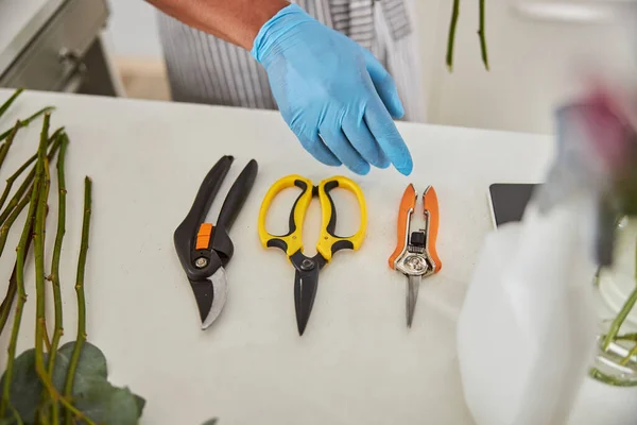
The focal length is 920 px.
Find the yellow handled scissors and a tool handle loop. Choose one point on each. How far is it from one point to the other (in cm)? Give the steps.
Yellow handled scissors: at (325, 238), depth ≈ 103.2 cm
Tool handle loop: at (330, 218), depth ≈ 105.7 cm
Difference across the image ≈ 2.3 cm
Depth difference = 105.7 - 103.2 = 2.5 cm
Straight-line distance = sqrt(difference across the image^2 + depth difference^2) = sqrt(2.3^2 + 2.5^2) = 3.4 cm
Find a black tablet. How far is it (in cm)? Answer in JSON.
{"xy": [509, 201], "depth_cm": 107.9}
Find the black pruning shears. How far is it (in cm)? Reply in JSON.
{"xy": [212, 238], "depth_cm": 103.5}
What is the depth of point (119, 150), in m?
1.18
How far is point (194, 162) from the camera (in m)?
1.15
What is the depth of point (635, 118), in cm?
67.0
